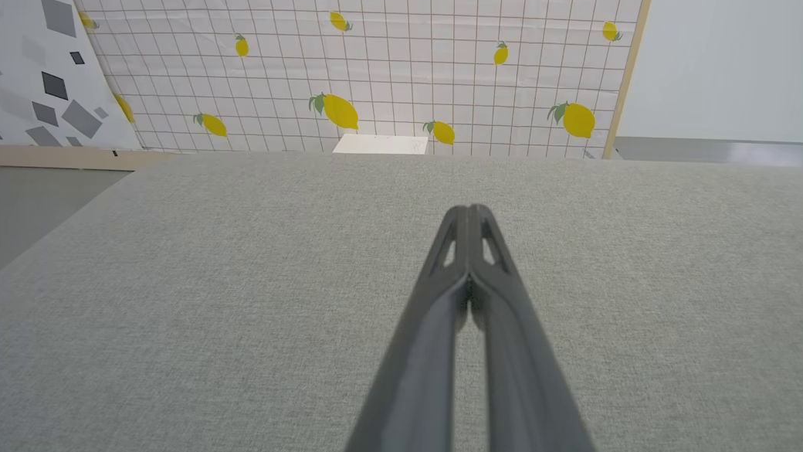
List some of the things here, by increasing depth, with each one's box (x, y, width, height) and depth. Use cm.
lemon print panel: [548, 101, 47, 37], 91.5 cm
lemon print panel: [309, 93, 49, 38], 93.5 cm
white panel: [333, 133, 96, 22], 94.2 cm
lemon print panel: [422, 121, 33, 24], 95.2 cm

